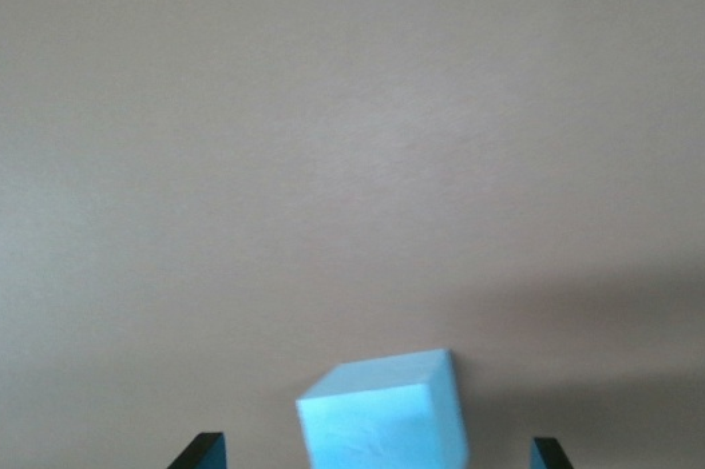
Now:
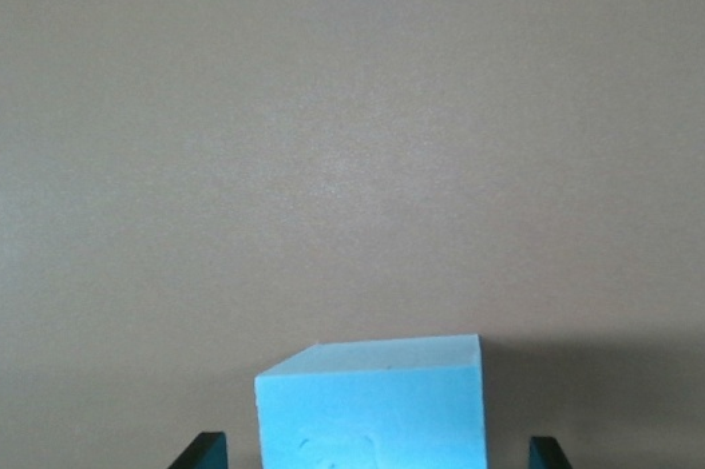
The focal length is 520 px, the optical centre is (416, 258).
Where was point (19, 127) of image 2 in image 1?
[121, 236]
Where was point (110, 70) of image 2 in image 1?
[173, 191]
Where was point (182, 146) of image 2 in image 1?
[228, 239]
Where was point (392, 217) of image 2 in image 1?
[373, 275]
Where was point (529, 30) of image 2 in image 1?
[451, 134]
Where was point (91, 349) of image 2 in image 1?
[191, 379]
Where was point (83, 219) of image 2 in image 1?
[172, 294]
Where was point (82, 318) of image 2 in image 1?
[182, 359]
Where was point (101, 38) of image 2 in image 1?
[163, 169]
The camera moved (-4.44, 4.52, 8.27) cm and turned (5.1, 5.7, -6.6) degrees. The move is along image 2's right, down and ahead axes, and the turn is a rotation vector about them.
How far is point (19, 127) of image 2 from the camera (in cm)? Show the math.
In image 1: (121, 236)
Lens distortion: small
Without the rotation = (121, 236) rotated by (-5.1, -5.7, 6.6) degrees = (52, 243)
Parallax in y = 243 - 127 = 116 px
Pixels from centre = 243 - 258 = -15 px
Depth = (focal length * move down - pixels from centre * move ahead) / parallax = (520 * 4.52 - (-15) * 8.27) / 116 = (2350.4 - (-124.05)) / 116 = 2474.45 / 116 = 21.3 cm
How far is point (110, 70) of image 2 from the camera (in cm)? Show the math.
In image 1: (173, 191)
Lens distortion: small
Without the rotation = (173, 191) rotated by (-5.1, -5.7, 6.6) degrees = (117, 204)
Parallax in y = 204 - 70 = 134 px
Pixels from centre = 204 - 258 = -54 px
Depth = (focal length * move down - pixels from centre * move ahead) / parallax = (520 * 4.52 - (-54) * 8.27) / 134 = (2350.4 - (-446.58)) / 134 = 2796.98 / 134 = 20.9 cm
